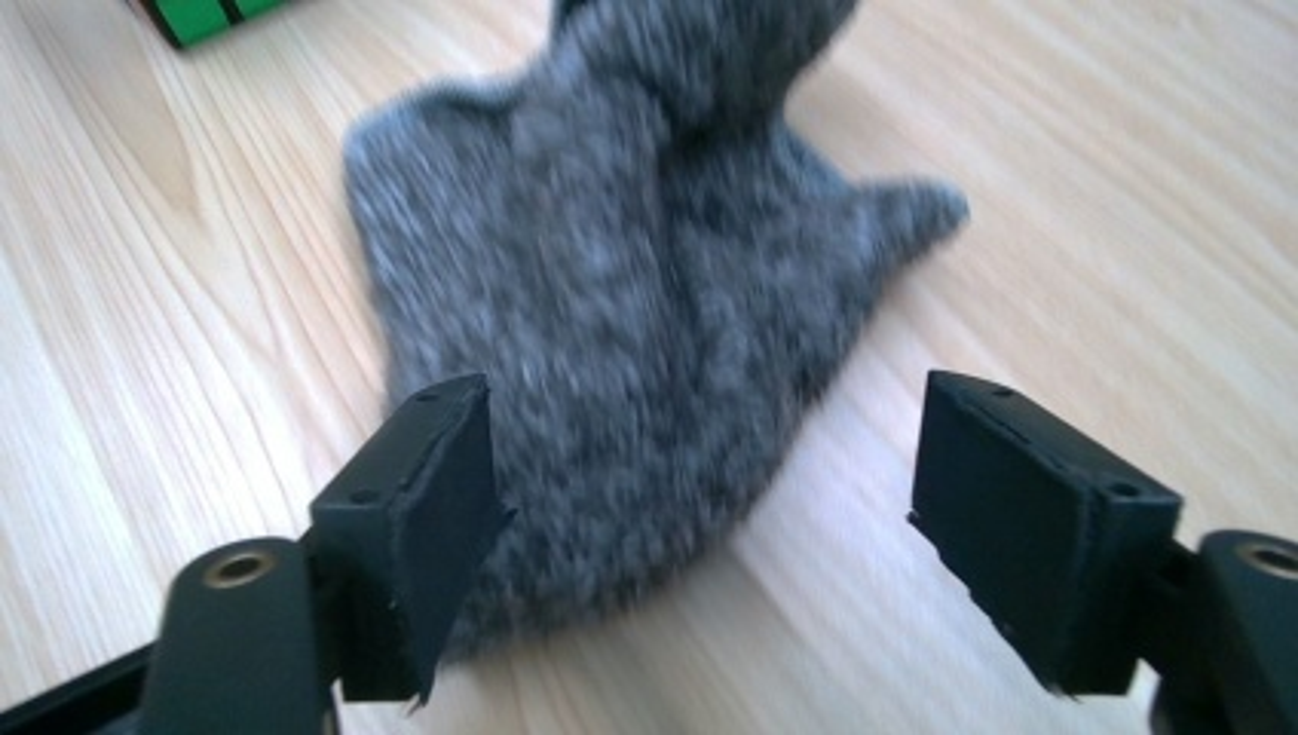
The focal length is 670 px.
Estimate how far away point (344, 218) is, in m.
0.17
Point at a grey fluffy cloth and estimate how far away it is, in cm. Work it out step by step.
Location: (727, 237)
Edge pixels: (390, 357), (944, 238)
Span in the image = sqrt((944 - 390)^2 + (357 - 238)^2) = 567 px
Actual span ≈ 12.7 cm
Distance from the camera = focal length * actual span / span in the image = 670 * 12.7 / 567 = 15.0 cm
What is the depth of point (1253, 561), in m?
0.06
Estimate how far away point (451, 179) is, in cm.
15.8
